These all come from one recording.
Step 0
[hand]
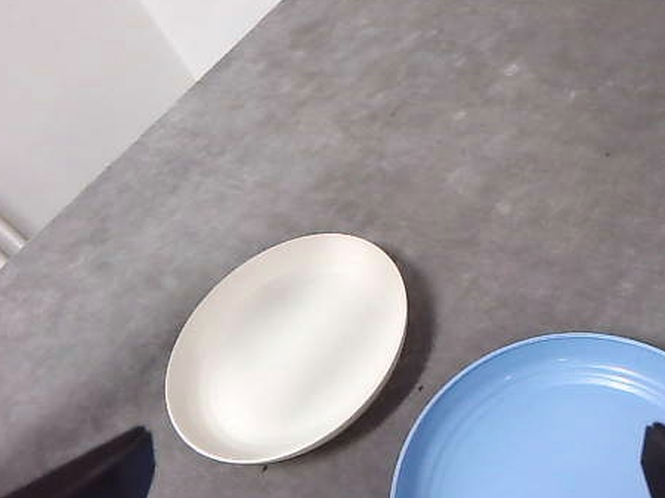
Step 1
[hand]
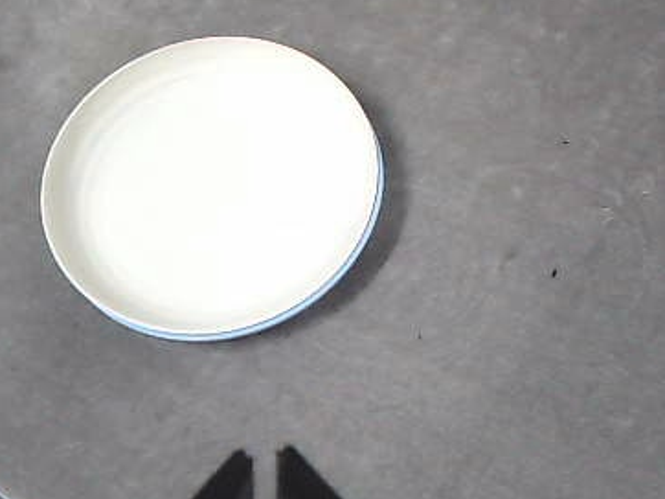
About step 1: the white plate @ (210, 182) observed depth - 51.0 cm
